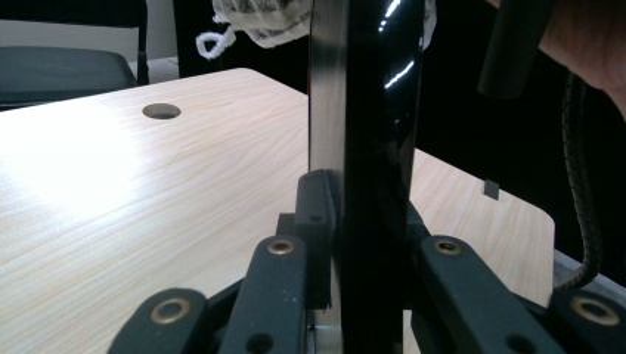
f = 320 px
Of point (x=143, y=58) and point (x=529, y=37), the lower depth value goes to point (x=529, y=37).
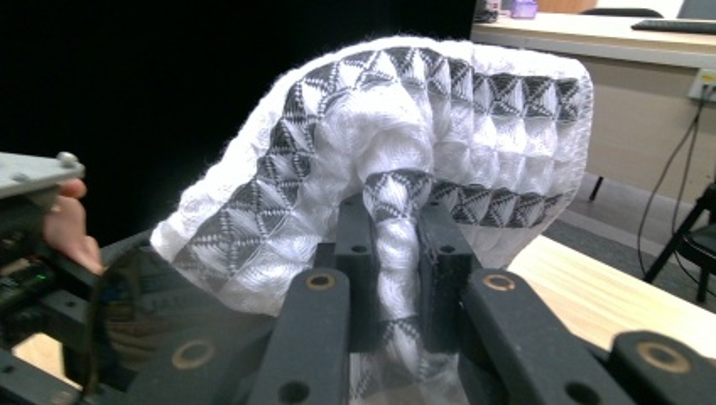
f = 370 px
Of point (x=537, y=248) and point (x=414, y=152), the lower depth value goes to point (x=414, y=152).
